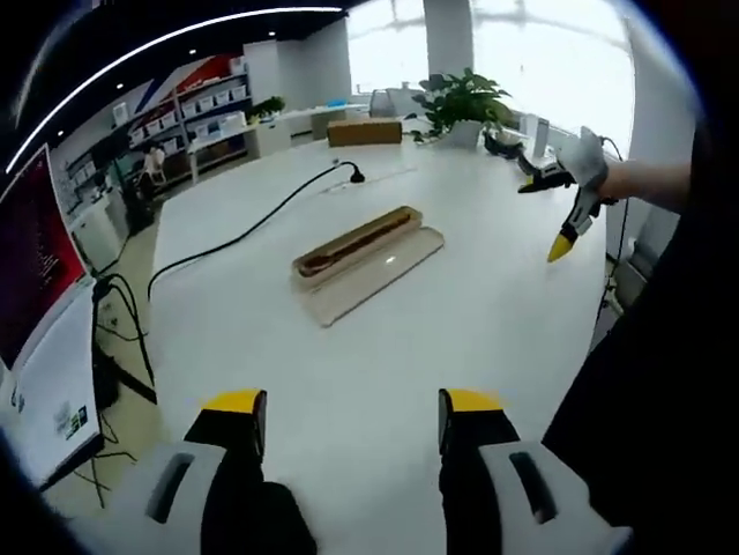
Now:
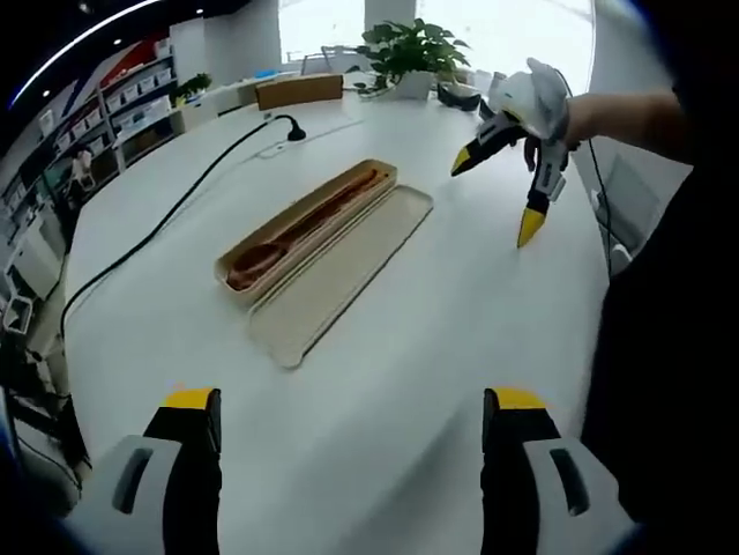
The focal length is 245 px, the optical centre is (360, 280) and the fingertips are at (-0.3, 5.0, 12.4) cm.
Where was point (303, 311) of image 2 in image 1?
[342, 296]
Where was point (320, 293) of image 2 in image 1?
[355, 287]
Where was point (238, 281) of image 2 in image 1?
[306, 272]
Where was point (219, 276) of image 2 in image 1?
[294, 269]
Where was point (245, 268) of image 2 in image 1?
[311, 267]
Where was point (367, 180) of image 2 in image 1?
[403, 221]
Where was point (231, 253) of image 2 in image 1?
[303, 257]
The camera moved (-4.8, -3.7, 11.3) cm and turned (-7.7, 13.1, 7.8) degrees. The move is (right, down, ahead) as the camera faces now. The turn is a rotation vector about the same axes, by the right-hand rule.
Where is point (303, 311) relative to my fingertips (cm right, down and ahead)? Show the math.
Match in image 1: (342, 296)
Lens distortion: small
Without the rotation = (342, 296) rotated by (7.7, -13.1, -7.8) degrees = (284, 269)
Disparity in y = 269 − 311 = -42 px
Pixels from centre = 269 − 280 = -11 px
Depth = (focal length × move down − pixels from centre × move ahead) / disparity = (245 × (-3.7) − (-11) × 11.3) / (-42) = (-906.5 − (-124.3)) / (-42) = -782.2 / (-42) = 18.6 cm
Right of the camera ≈ -4.4 cm
Down from the camera ≈ 2.5 cm
Offset = (right, down, depth) − fingertips = (-4.4, 2.5, 18.6) − (-0.3, 5.0, 12.4) = (-4.1, -2.5, 6.2) cm
If I closed now, would that point be between the fingertips? no
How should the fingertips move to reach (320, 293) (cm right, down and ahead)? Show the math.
Match in image 1: (355, 287)
Lens distortion: small
Without the rotation = (355, 287) rotated by (7.7, -13.1, -7.8) degrees = (296, 258)
Disparity in y = 258 − 293 = -35 px
Pixels from centre = 258 − 280 = -22 px
Depth = (focal length × move down − pixels from centre × move ahead) / disparity = (245 × (-3.7) − (-22) × 11.3) / (-35) = (-906.5 − (-248.6)) / (-35) = -657.9 / (-35) = 18.8 cm
Right of the camera = (x − centre x) × depth / focal length = (320 − 360) × 18.8 / 245 = -3.1 cm
Down from the camera = (y − centre y) × depth / focal length = (293 − 280) × 18.8 / 245 = 1.0 cm
Offset = (right, down, depth) − fingertips = (-3.1, 1.0, 18.8) − (-0.3, 5.0, 12.4) = (-2.8, -4.0, 6.4) cm
If I closed now, would that point be between the fingertips? no
